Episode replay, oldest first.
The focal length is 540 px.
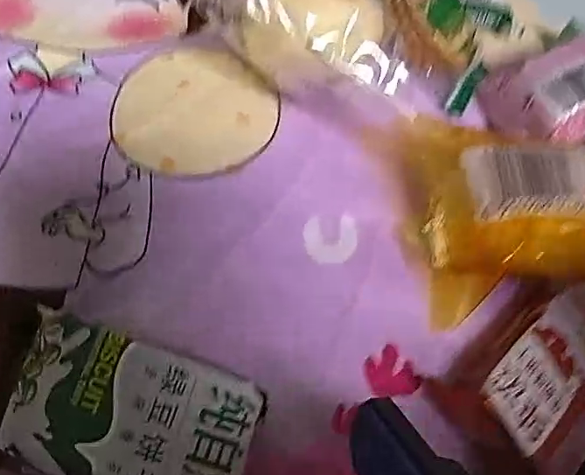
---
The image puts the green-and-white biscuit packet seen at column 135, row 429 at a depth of 0.12 metres.
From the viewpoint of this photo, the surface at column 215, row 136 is 0.19 metres away.
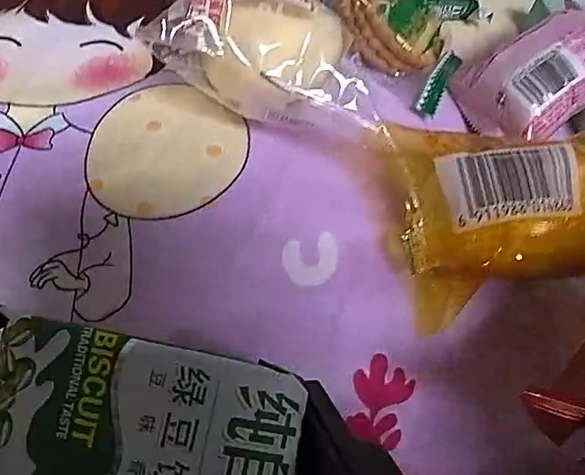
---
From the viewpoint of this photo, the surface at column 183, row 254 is 0.18 metres away.
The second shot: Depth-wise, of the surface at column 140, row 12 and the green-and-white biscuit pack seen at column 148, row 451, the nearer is the green-and-white biscuit pack seen at column 148, row 451.
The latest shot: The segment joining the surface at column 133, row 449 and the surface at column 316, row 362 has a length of 0.09 metres.
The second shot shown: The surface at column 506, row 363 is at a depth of 0.19 metres.
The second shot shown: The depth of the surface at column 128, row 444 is 0.09 metres.
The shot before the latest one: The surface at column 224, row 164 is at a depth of 0.18 metres.
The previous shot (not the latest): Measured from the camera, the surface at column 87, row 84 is 0.18 metres away.
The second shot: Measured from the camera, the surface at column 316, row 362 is 0.17 metres away.
